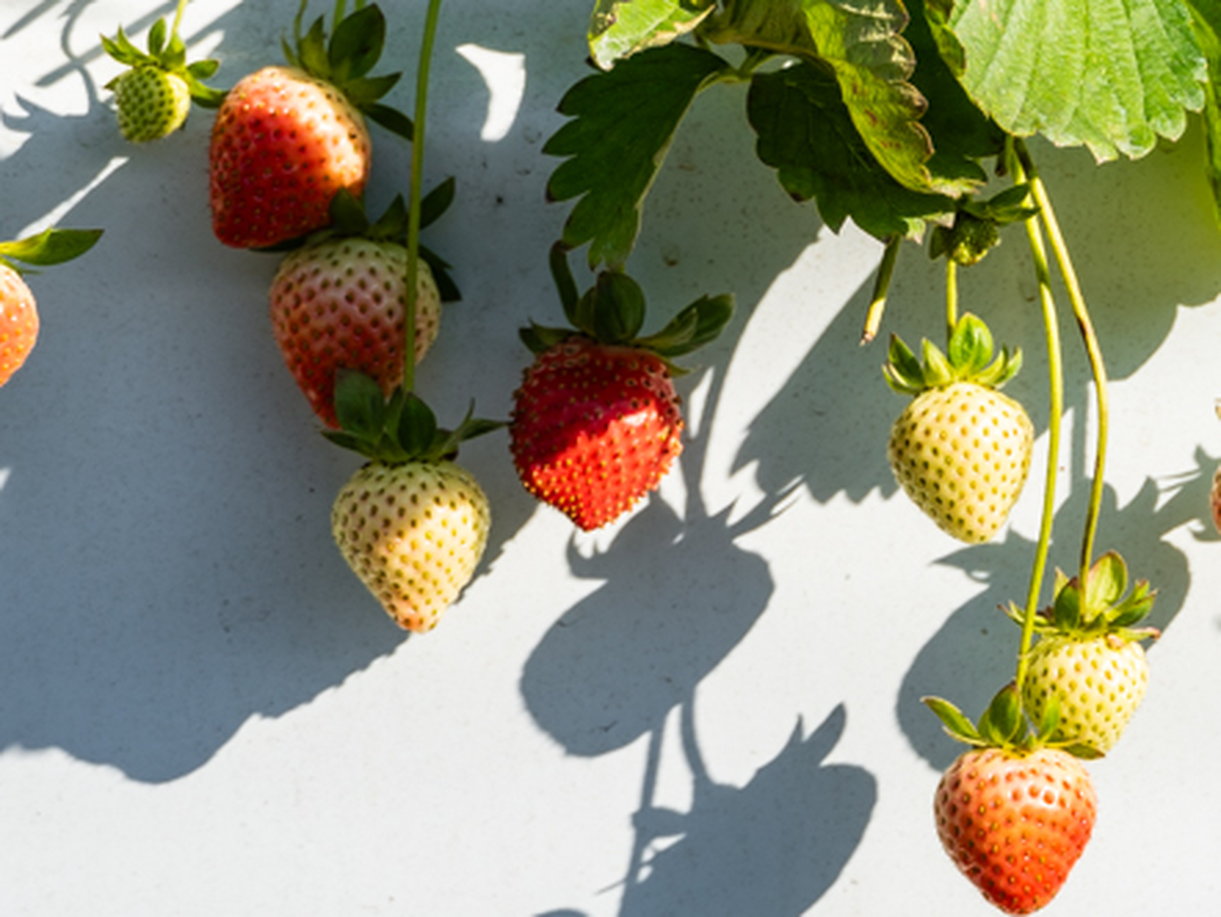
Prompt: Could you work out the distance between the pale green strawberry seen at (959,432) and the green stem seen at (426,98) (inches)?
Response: approx. 4.3 in

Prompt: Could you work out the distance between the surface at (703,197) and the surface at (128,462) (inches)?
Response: approx. 4.4 in

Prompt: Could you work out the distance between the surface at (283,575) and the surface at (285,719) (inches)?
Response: approx. 1.0 in

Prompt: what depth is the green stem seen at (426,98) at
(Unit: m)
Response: approx. 0.409 m

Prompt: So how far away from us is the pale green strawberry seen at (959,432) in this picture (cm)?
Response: approx. 39.4 cm

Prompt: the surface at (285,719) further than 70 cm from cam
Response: nope

